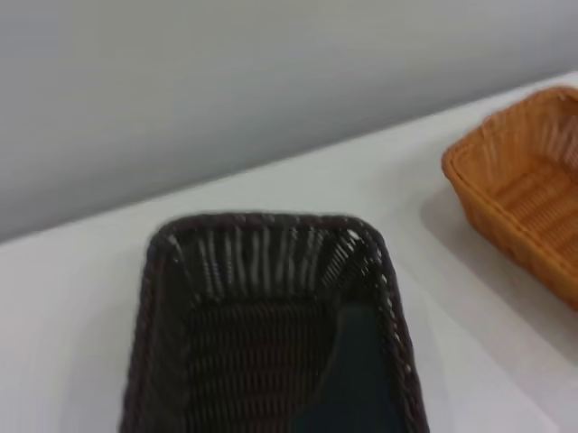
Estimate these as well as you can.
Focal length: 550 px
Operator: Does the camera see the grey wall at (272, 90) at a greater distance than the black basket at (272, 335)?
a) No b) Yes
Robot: b)
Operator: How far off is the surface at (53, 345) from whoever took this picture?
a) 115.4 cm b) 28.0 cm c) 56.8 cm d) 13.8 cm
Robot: c)
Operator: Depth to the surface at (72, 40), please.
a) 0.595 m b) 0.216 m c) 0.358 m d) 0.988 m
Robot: a)
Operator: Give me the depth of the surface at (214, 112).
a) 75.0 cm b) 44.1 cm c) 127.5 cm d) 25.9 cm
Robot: a)
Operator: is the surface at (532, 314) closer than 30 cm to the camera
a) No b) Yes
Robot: a)
